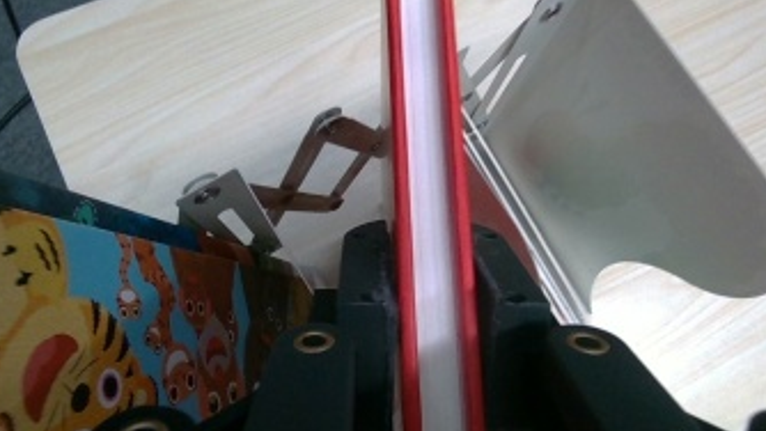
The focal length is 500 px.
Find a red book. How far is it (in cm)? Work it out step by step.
Location: (430, 184)
Endpoints: (396, 231), (469, 227)
Span in the image = sqrt((469 - 396)**2 + (231 - 227)**2) = 73 px
Real span ~ 1.2 cm
Depth = focal length * real span / span in the image = 500 * 1.2 / 73 = 8.2 cm
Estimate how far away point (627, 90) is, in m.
0.197
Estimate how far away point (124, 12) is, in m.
0.348
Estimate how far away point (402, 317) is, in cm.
7.9
